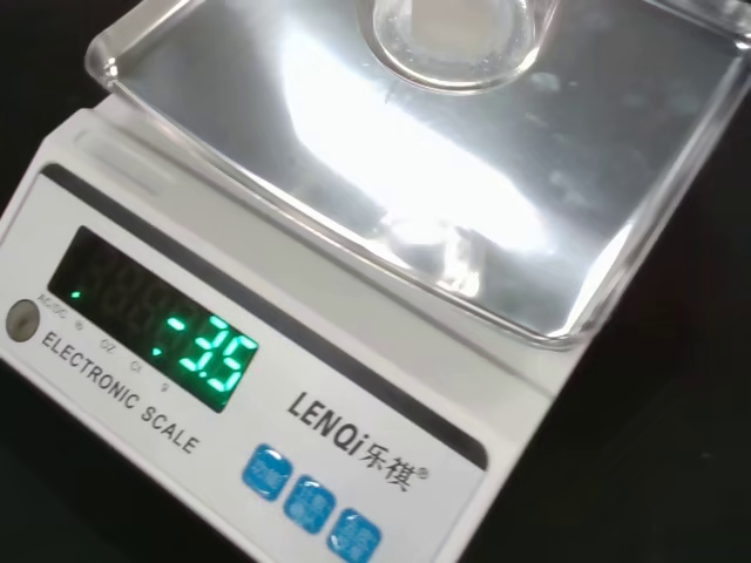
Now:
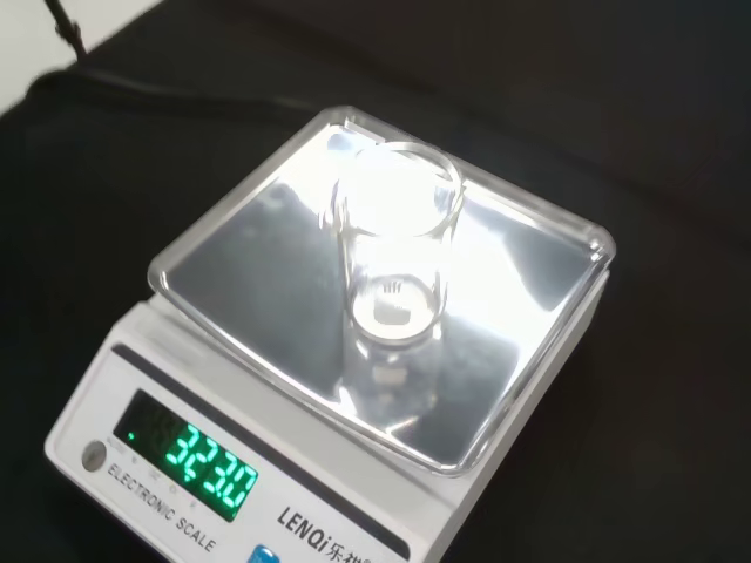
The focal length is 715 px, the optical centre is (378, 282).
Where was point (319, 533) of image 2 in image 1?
[351, 429]
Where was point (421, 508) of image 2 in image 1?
[502, 394]
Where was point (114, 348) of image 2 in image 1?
[45, 171]
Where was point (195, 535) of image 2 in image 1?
[168, 430]
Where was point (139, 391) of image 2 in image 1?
[82, 230]
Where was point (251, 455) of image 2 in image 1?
[248, 320]
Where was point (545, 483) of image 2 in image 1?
[648, 368]
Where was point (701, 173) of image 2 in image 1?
out of view
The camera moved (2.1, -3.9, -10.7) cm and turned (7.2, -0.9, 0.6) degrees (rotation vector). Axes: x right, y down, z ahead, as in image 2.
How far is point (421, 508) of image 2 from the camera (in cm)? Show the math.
In image 1: (502, 394)
Lens distortion: small
Without the rotation = (502, 394) rotated by (-7.2, 0.9, -0.6) degrees = (519, 487)
Parallax in x = 519 - 421 = 98 px
Pixels from centre = 519 - 378 = 141 px
Depth = (focal length · move right - pixels from centre · move ahead) / parallax = (715 · 2.1 - 141 · (-10.7)) / 98 = (1501.5 - (-1508.7)) / 98 = 3010.2 / 98 = 30.7 cm
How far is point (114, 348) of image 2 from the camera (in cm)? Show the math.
In image 1: (45, 171)
Lens distortion: small
Without the rotation = (45, 171) rotated by (-7.2, 0.9, -0.6) degrees = (62, 266)
Parallax in y = 266 - 348 = -82 px
Pixels from centre = 266 - 282 = -16 px
Depth = (focal length · move down - pixels from centre · move ahead) / parallax = (715 · (-3.9) - (-16) · (-10.7)) / (-82) = (-2788.5 - 171.2) / (-82) = -2959.7 / (-82) = 36.1 cm
